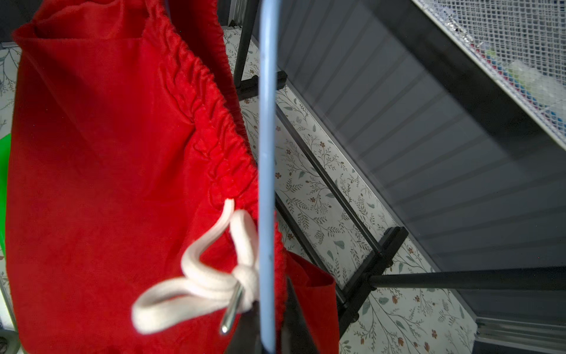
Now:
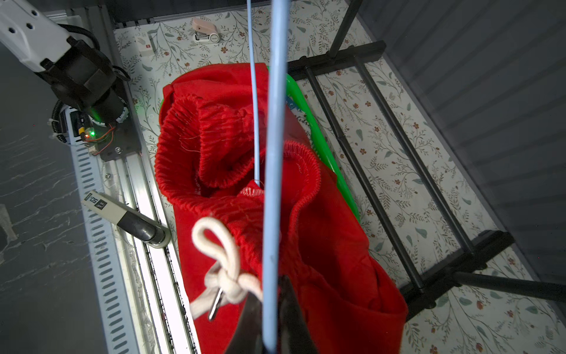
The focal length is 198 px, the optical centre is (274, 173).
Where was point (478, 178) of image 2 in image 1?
[377, 183]
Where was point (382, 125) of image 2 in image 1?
[293, 147]
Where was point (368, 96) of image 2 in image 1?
[277, 121]
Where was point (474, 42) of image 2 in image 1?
[351, 73]
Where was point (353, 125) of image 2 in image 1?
hidden
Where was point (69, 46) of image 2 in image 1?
moved
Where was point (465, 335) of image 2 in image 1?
[388, 334]
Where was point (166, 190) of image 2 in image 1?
moved
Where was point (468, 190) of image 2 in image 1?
[371, 195]
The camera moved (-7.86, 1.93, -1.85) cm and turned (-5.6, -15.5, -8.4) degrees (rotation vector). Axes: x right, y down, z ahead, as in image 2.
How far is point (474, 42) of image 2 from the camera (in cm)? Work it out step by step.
In image 1: (351, 73)
Lens distortion: small, but non-square pixels can throw off triangulation
Depth by eye: about 45.6 cm
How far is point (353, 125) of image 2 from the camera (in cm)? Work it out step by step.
In image 1: hidden, so can't triangulate
Depth by eye: about 51.6 cm
